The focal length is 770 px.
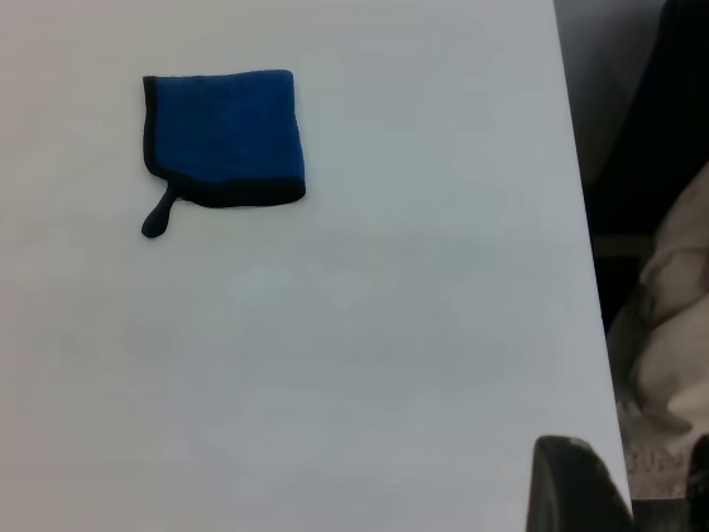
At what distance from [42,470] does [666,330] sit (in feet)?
1.713

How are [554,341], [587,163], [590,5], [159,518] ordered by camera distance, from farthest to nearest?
[587,163] > [590,5] > [554,341] > [159,518]

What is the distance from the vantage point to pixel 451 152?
58.5cm

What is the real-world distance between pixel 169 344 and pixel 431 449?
17.8cm

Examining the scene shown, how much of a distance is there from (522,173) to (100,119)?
317 mm

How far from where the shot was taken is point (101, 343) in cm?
48.7

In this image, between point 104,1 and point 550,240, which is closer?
point 550,240

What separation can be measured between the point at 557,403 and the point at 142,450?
25.9 centimetres

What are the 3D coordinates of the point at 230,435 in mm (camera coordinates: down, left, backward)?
(103, 75, -464)

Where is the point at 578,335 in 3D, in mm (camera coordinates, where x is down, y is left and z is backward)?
(46, -149, -517)

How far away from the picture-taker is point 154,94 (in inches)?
22.90

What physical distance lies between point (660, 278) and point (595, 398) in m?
0.285

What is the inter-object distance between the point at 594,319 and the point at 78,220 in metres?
0.358

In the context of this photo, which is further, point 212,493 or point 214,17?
point 214,17

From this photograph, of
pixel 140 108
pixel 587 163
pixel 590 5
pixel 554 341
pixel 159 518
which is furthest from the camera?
pixel 587 163

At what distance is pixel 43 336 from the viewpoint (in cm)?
48.6

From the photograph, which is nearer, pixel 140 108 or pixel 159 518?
pixel 159 518

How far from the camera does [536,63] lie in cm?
63.6

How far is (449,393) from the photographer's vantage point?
48.9 cm

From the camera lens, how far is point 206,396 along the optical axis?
1.559 ft

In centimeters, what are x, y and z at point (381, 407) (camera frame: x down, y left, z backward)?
(8.9, -1.7, -48.1)

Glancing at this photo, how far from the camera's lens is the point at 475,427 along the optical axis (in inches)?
18.87

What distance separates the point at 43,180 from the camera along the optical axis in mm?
543
